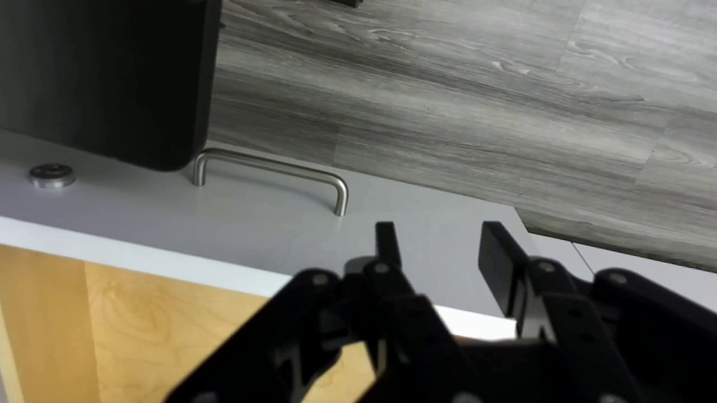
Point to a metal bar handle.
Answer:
(274,165)

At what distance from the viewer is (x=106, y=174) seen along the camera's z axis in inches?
11.10

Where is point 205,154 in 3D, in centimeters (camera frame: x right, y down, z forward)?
(-10.9, -3.4, 28.7)

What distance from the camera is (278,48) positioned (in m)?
1.003

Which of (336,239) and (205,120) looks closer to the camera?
(205,120)

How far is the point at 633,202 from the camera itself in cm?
109.7

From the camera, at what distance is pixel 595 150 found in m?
1.040

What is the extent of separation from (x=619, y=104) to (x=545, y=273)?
41.87 inches

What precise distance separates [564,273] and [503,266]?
0.021 meters

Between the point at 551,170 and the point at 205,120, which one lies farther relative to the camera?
the point at 551,170

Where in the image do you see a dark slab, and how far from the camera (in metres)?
(112, 73), 0.212 metres

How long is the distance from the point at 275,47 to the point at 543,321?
1.023 m

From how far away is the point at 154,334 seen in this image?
388 millimetres

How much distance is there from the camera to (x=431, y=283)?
0.842 ft

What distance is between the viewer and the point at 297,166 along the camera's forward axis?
0.299 m

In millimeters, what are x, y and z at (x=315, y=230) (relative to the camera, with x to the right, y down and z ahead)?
(-32, 19, 279)

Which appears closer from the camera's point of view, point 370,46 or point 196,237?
point 196,237

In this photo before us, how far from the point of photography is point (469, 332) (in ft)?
0.811

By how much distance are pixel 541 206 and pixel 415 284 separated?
3.149ft
